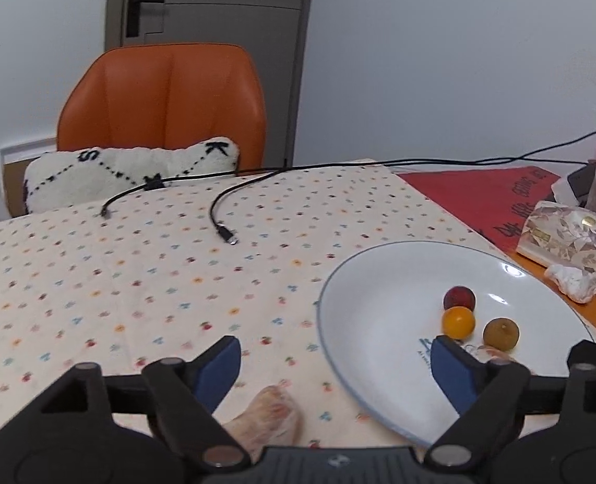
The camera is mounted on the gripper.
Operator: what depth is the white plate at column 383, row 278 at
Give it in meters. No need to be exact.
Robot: 0.30 m
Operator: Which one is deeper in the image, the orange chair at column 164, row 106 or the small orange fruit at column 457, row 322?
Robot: the orange chair
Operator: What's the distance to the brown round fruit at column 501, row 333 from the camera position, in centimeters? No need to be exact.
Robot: 24 cm
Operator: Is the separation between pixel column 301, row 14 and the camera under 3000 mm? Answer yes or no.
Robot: yes
